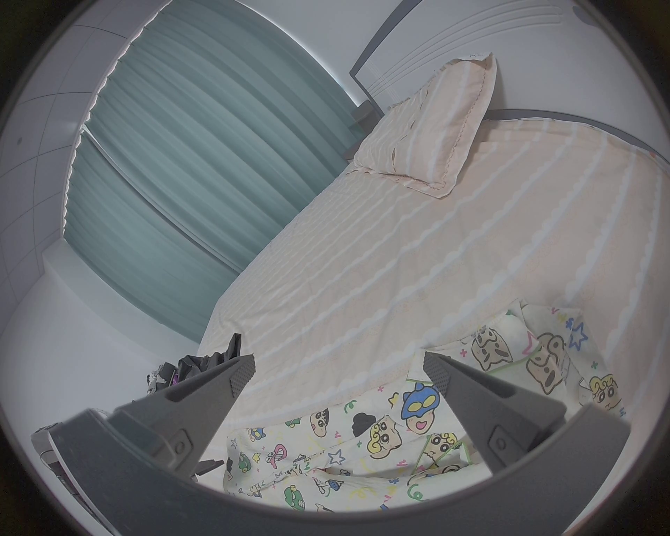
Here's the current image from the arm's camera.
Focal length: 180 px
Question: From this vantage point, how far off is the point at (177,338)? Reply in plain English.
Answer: The scene depth at the point at (177,338) is 190.8 centimeters.

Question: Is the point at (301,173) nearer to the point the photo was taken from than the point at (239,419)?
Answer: no

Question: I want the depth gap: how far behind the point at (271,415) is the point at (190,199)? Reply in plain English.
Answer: Depth-wise, the point at (190,199) exceeds the point at (271,415) by 93.5 centimeters.

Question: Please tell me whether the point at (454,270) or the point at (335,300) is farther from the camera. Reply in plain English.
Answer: Given the point at (454,270) and the point at (335,300), the farther one from the lens is the point at (335,300).

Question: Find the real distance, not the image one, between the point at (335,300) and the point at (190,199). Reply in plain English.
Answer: From the point at (335,300) to the point at (190,199) it is 162.3 centimeters.

